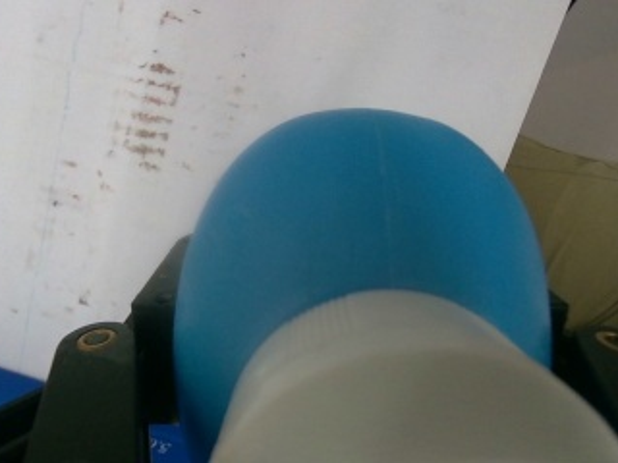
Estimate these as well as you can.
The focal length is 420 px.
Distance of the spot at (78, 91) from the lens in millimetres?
~289 millimeters
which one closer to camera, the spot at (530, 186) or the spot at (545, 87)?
the spot at (530, 186)
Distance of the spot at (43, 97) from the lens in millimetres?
~291 millimeters
